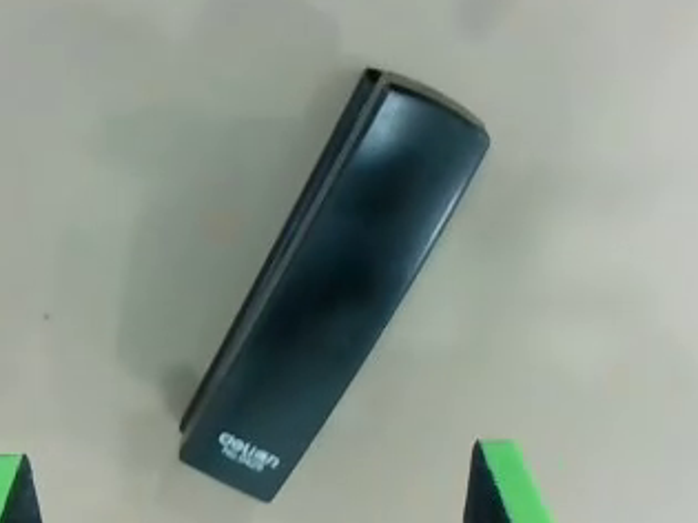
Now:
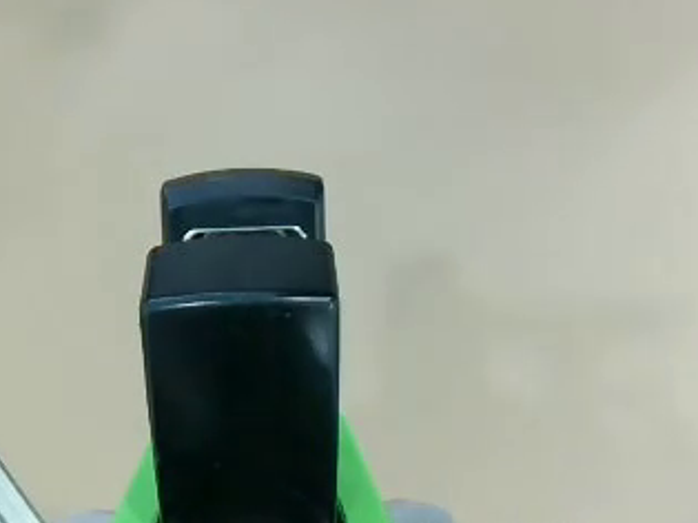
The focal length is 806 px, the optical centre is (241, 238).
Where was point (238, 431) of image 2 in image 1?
moved
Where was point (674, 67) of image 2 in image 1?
[364, 396]
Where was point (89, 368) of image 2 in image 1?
out of view
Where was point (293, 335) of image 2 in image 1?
moved
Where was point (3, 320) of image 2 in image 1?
out of view
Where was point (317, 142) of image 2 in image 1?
out of view
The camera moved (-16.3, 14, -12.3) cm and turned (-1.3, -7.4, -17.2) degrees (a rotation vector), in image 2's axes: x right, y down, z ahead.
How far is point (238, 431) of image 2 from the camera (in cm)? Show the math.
Same point in image 1: it moved, so can't triangulate
Depth: about 11.6 cm
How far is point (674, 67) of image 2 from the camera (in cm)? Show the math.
Same point in image 1: (364, 396)
Lens distortion: too large to triangulate
Depth: about 35.3 cm
